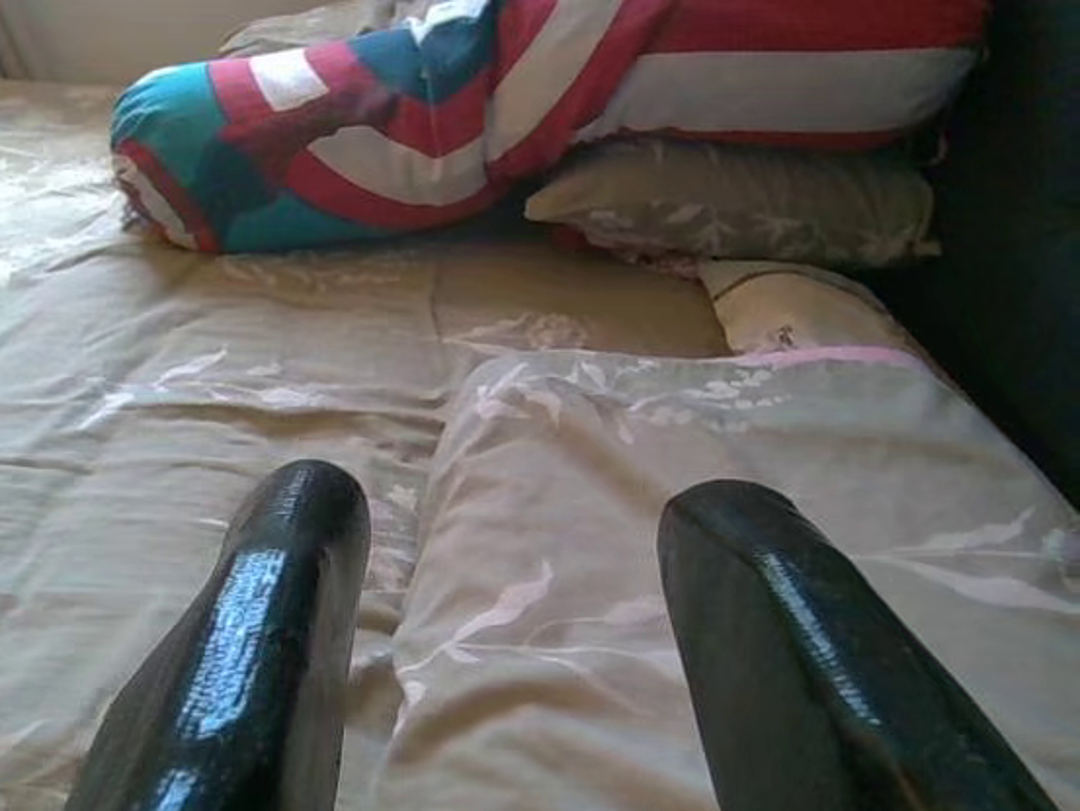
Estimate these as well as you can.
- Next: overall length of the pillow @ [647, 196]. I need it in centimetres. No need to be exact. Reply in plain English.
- The overall length of the pillow @ [647, 196] works out to 38 centimetres.
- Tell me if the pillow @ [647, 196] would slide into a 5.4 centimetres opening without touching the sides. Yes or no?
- No
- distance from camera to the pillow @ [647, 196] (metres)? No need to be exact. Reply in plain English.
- The range from the camera to the pillow @ [647, 196] is 0.75 metres.
